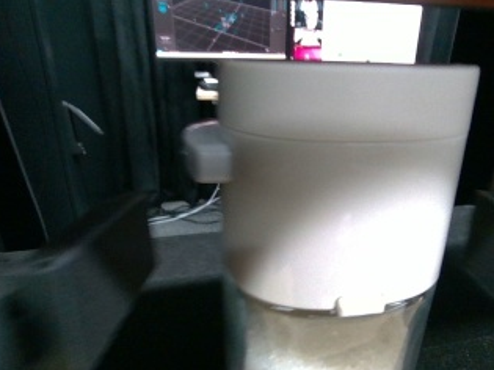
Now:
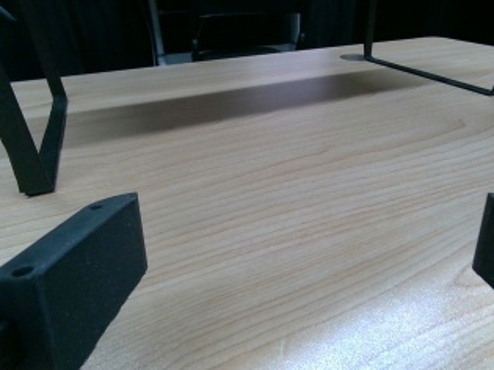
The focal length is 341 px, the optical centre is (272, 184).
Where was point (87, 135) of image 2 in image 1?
out of view
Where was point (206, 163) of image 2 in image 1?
out of view
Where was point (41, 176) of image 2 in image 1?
out of view
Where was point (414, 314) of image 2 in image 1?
out of view
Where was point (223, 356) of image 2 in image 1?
out of view
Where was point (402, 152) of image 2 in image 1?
out of view
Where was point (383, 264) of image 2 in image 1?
out of view
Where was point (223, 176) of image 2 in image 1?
out of view
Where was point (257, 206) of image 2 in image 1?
out of view
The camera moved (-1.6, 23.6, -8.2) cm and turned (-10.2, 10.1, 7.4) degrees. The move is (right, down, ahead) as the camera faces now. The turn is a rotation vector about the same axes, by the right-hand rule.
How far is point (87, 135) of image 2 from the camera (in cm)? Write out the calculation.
In image 1: out of view, so can't triangulate
Depth by eye ≈ 30.7 cm
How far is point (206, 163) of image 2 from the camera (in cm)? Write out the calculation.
In image 1: out of view, so can't triangulate
Depth by eye ≈ 26.2 cm
